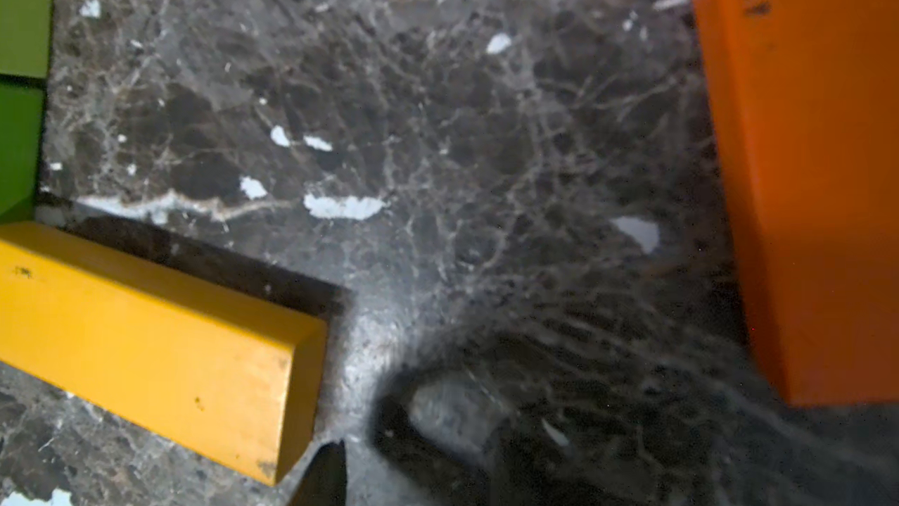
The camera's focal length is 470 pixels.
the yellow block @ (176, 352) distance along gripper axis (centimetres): 1.3
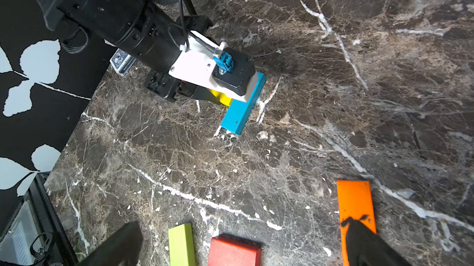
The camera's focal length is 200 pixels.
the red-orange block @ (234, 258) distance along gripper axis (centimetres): 7.5
